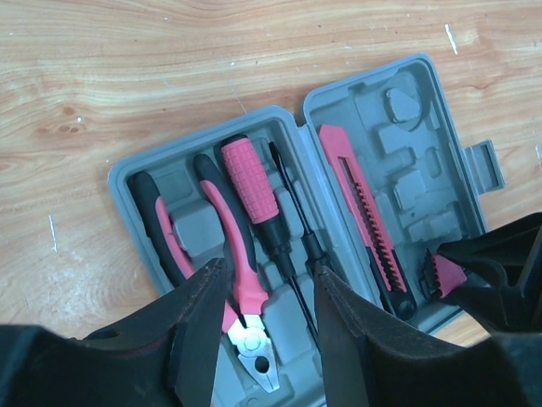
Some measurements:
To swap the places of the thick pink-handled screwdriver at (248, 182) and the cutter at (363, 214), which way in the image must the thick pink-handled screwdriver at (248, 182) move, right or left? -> Right
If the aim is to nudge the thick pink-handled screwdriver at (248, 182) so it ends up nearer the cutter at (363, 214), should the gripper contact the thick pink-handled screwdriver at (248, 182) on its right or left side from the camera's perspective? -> Left
